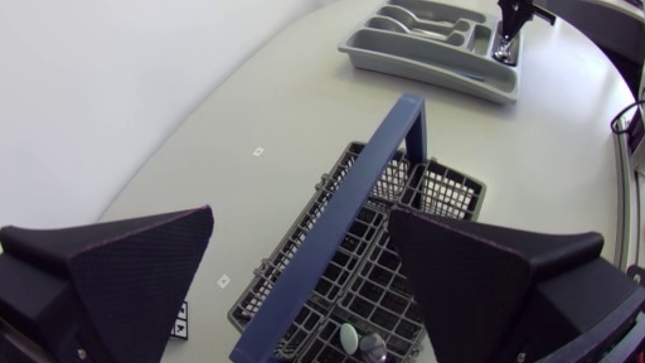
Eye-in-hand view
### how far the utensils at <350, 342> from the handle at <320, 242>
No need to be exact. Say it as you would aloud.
Ten centimetres

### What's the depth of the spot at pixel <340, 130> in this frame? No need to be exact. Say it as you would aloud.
Forty-eight centimetres

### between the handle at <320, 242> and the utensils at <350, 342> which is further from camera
The utensils

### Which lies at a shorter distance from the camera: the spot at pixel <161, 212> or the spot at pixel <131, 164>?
The spot at pixel <161, 212>

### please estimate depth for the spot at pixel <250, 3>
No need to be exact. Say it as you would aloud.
Sixty-five centimetres

